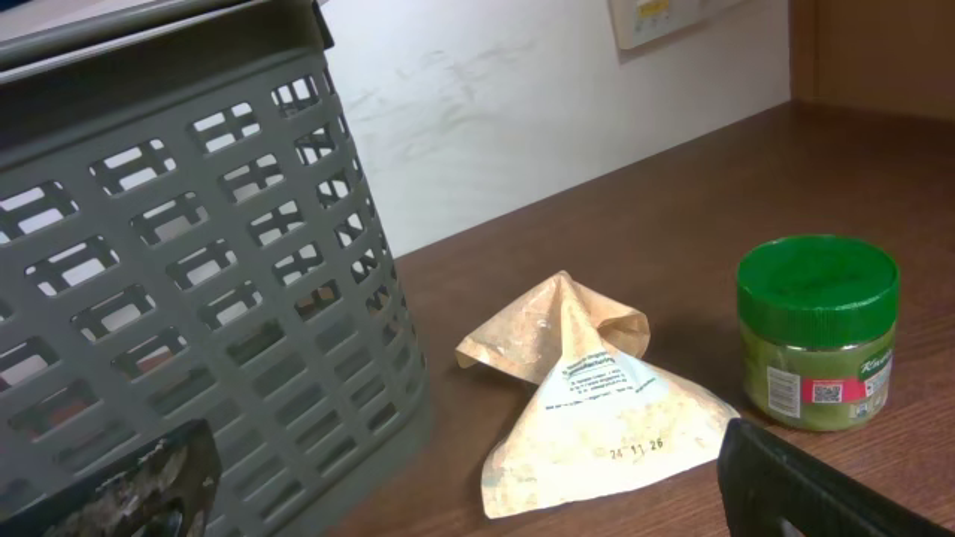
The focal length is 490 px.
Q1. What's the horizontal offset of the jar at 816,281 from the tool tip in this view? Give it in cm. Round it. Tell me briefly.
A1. Best guess: 16 centimeters right.

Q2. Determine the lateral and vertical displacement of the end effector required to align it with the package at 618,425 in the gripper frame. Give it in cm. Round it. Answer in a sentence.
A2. Move 7 centimeters right and 10 centimeters down.

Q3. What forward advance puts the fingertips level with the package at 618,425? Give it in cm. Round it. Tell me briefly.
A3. 12 centimeters from the fingertips.

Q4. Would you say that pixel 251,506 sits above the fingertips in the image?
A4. No.

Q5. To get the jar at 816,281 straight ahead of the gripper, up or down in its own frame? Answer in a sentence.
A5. Move the gripper down.

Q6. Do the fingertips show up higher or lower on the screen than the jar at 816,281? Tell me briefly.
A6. In the picture, the fingertips appear lower than the jar at 816,281.

